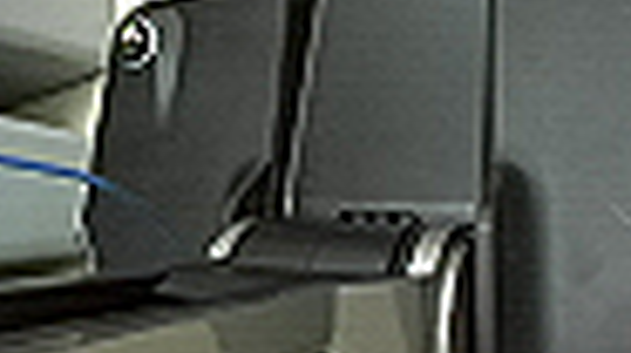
> Pick the nearer of the spot at 329,193 and the spot at 586,193. Reply in plain English.
The spot at 586,193, it seems.
> Pick the nearer of the spot at 315,322 and the spot at 485,10. Reply in plain English.
The spot at 315,322, it seems.
> Pick the nearer of the spot at 600,227 and the spot at 403,152. Reply in plain English.
The spot at 600,227, it seems.
> Give me the depth of the spot at 274,132. Reply in plain English.
I'd estimate 54.5 cm.
